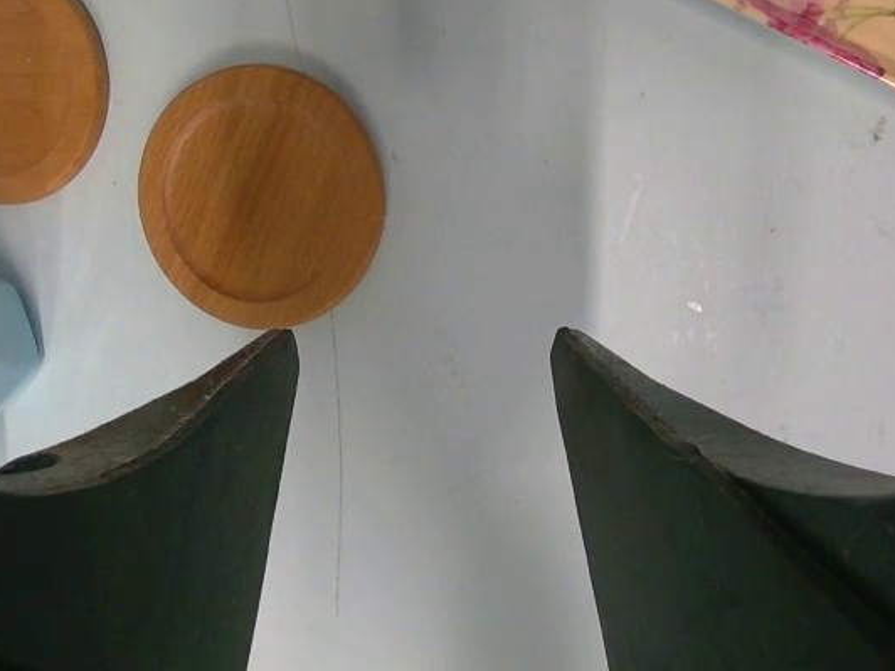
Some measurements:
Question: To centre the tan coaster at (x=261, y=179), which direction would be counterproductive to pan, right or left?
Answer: right

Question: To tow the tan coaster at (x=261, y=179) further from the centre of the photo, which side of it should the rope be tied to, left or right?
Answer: left

